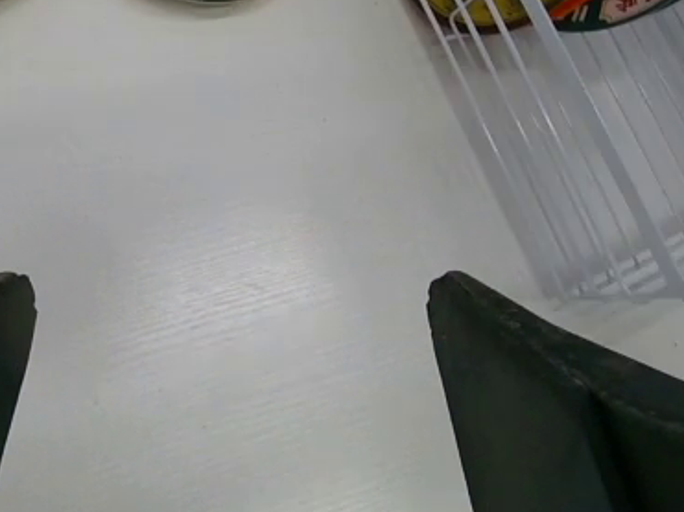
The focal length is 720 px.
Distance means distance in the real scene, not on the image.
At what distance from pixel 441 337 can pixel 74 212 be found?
26.9cm

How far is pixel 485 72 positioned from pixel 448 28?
0.042 m

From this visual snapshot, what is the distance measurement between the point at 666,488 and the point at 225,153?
36.5 centimetres

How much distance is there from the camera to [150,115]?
39.8cm

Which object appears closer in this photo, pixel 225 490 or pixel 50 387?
pixel 50 387

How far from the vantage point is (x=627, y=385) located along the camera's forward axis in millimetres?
91

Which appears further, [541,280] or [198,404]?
[541,280]

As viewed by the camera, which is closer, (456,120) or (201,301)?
(201,301)

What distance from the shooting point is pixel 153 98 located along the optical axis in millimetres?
401

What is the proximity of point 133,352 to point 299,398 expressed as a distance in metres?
0.094

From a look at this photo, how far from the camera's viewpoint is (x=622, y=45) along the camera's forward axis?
60.8 cm

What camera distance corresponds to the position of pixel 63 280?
1.155ft

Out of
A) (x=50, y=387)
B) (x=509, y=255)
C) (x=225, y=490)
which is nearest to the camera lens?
(x=50, y=387)

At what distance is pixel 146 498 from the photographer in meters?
0.346

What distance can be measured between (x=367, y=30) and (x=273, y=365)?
240mm

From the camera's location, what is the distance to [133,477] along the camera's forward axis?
34.5 cm

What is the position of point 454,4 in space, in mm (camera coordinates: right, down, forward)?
(78, -176, 504)

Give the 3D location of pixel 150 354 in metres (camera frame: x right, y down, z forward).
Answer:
(-0.098, 0.050, 0.364)

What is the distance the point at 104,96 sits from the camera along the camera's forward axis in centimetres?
38.7

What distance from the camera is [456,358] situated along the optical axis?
139 mm

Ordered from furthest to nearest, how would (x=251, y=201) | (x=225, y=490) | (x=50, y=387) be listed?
(x=251, y=201) → (x=225, y=490) → (x=50, y=387)

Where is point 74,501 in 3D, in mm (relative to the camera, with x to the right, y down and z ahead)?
(-124, 114, 330)

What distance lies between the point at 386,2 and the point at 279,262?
214mm
